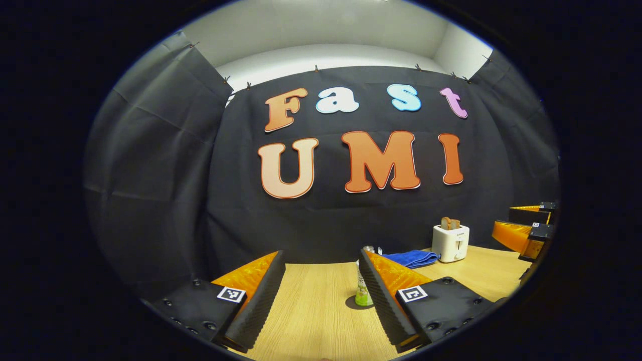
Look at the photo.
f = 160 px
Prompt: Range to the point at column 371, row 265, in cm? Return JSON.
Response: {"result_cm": 11.3}

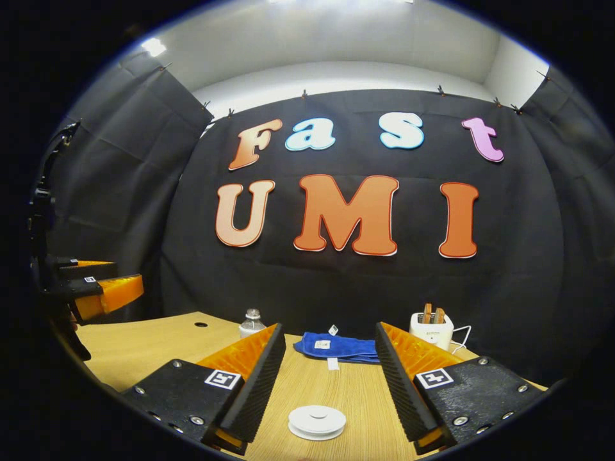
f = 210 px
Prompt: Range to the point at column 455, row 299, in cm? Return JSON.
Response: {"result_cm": 50.1}

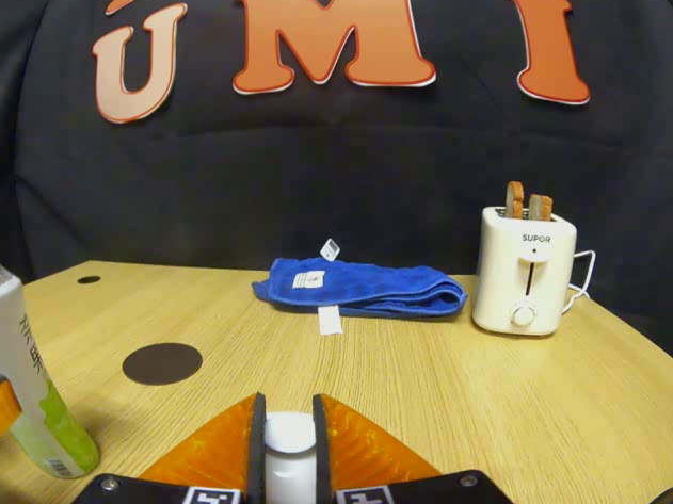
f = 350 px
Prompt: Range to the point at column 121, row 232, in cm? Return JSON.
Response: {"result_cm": 66.7}

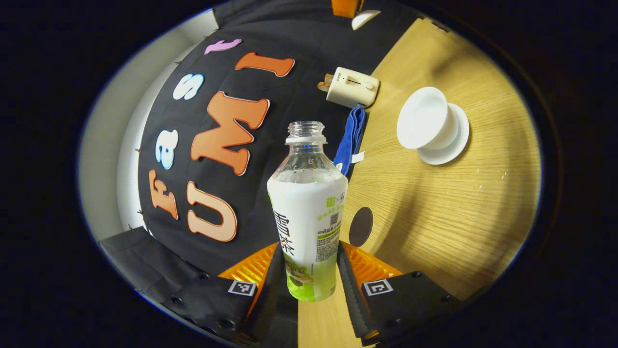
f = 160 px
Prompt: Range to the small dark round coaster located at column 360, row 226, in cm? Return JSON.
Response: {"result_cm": 28.7}

